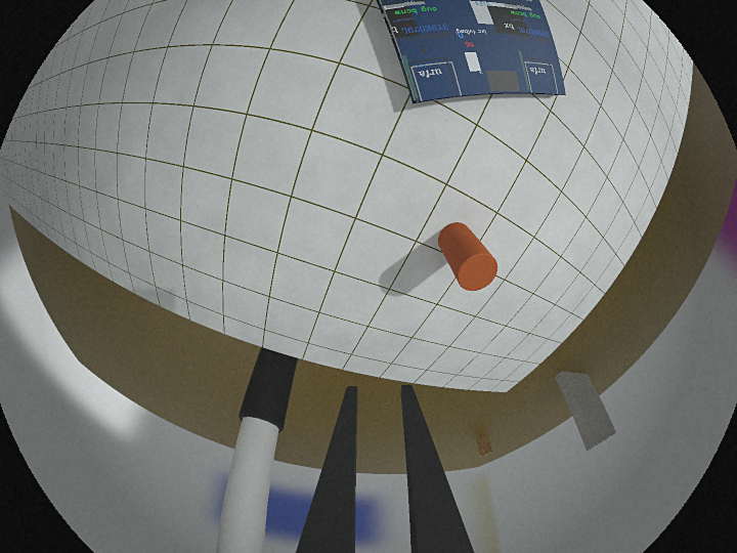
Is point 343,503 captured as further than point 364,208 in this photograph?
No

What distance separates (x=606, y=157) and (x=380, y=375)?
350 millimetres

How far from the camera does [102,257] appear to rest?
17.9 centimetres

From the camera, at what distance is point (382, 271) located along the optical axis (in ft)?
0.648

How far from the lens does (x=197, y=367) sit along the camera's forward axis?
137.9cm

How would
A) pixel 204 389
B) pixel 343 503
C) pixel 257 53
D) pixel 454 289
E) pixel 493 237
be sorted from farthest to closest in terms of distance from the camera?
pixel 204 389 → pixel 454 289 → pixel 493 237 → pixel 257 53 → pixel 343 503

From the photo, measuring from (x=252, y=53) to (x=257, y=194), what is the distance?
0.345ft

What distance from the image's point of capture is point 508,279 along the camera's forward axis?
203 millimetres

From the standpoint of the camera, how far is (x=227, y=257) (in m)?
0.187

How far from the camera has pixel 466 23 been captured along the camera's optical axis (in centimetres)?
8.0

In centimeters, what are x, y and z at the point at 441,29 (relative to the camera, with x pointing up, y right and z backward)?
(14.6, 4.3, -8.5)

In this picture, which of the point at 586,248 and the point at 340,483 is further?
the point at 586,248

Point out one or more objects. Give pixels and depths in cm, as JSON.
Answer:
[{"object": "cylinder", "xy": [467, 257], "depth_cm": 13.5}]

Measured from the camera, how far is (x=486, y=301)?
0.716 feet

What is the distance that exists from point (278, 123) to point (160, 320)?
163.3 centimetres

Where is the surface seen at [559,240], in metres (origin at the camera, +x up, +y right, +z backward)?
(0.034, 0.181, -0.178)

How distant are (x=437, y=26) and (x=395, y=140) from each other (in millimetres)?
85

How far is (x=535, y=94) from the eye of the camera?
0.363ft
